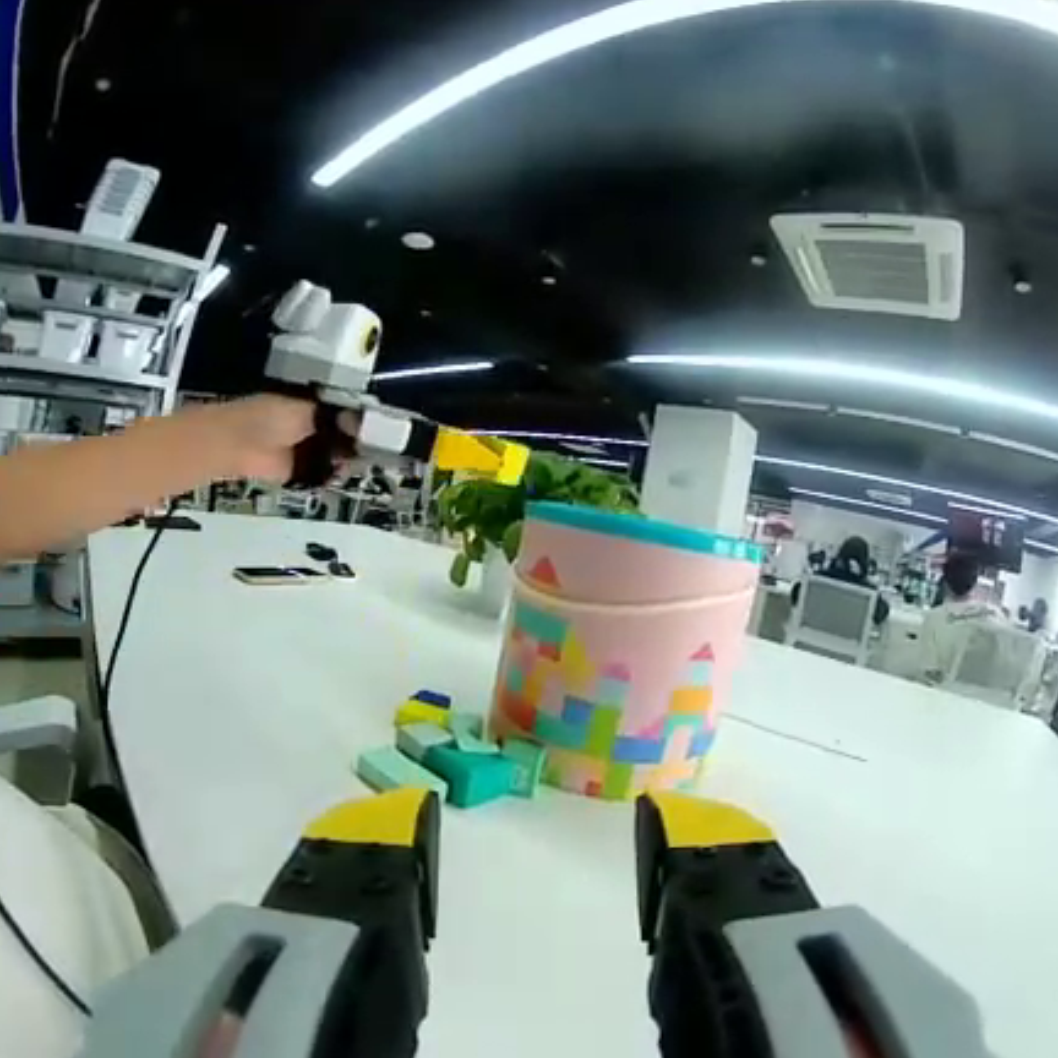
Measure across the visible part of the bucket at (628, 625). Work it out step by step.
Actual span ≈ 17.3 cm
Edges: (505, 632), (728, 680)
Apparent span = sqrt((728 - 505)^2 + (680 - 632)^2) = 228 px
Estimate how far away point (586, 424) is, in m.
5.956
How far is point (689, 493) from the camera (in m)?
4.948
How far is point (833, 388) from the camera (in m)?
3.973
